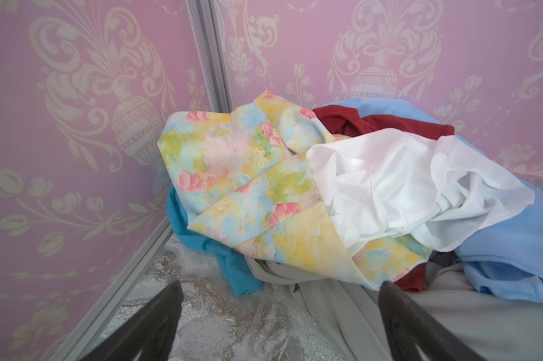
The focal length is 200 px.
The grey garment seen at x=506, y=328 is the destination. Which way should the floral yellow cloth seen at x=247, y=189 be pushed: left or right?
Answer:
right
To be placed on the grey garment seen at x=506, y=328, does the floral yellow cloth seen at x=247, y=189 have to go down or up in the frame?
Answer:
down
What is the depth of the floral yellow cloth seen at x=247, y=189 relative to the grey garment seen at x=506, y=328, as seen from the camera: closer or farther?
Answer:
farther
